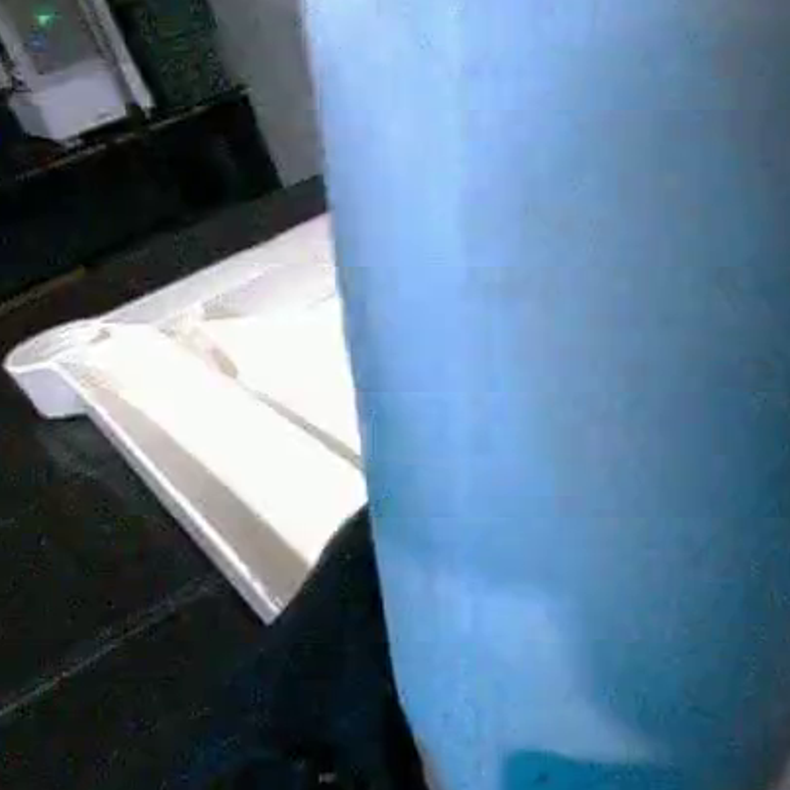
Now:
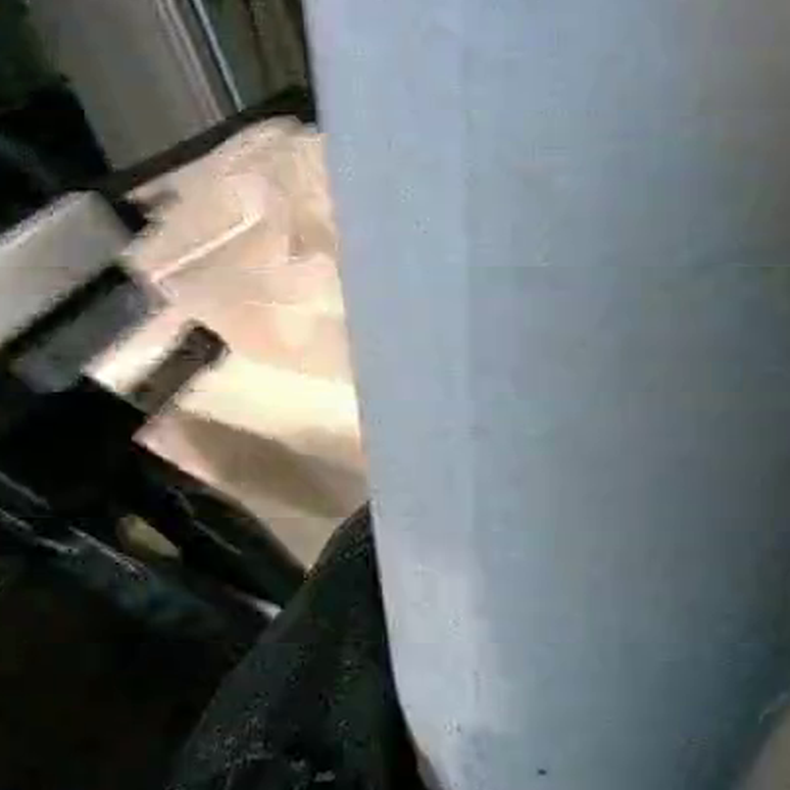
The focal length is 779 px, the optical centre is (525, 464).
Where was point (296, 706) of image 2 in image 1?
on the gripper
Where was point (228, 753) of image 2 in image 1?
on the gripper
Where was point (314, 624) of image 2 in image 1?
on the gripper
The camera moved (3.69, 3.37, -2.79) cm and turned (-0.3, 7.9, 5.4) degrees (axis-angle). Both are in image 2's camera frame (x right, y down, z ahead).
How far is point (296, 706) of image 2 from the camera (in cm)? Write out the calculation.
In image 1: it moves with the camera, so can't triangulate
Estimated depth ≈ 6.7 cm
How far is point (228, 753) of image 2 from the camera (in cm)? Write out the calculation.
In image 1: it moves with the camera, so can't triangulate
Estimated depth ≈ 6.3 cm
